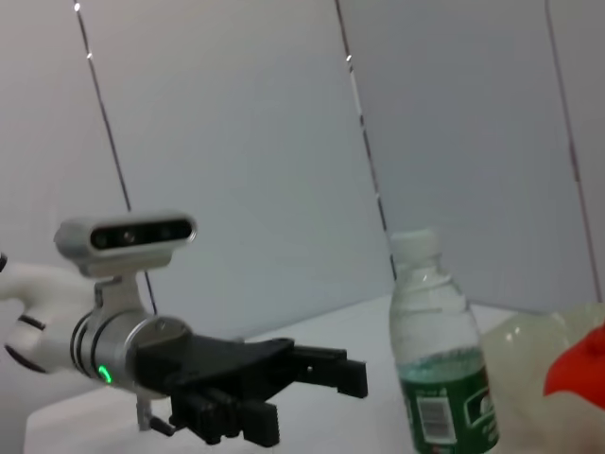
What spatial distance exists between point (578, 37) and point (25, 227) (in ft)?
2.388

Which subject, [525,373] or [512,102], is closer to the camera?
[525,373]

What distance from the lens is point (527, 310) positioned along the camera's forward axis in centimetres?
74.8

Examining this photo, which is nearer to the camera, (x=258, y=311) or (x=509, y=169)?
(x=509, y=169)

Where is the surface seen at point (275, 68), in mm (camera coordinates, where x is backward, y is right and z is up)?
(-931, -54, 259)

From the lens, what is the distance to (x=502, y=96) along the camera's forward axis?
0.697 metres

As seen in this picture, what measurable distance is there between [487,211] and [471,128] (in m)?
0.113

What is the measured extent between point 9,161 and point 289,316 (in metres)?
0.475

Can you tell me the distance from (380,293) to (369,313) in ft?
0.361

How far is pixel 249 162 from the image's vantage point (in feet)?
3.016

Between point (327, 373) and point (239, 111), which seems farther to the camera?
point (239, 111)

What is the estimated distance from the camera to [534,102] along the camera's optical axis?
0.656 meters

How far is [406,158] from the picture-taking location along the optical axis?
2.964 ft

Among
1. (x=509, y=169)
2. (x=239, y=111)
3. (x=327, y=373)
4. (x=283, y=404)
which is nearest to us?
(x=327, y=373)

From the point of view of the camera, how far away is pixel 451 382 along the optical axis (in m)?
0.372

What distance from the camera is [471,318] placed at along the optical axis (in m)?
0.389

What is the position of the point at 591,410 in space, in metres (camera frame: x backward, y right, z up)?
(-0.378, 0.185, -0.119)

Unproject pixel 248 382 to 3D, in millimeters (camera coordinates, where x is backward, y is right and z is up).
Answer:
(-347, -37, -93)

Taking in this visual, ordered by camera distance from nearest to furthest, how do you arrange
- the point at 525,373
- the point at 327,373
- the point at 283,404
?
the point at 327,373, the point at 525,373, the point at 283,404

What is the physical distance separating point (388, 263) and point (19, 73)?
25.42 inches

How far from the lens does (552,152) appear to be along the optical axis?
651 mm

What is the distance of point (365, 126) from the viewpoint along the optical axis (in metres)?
0.988
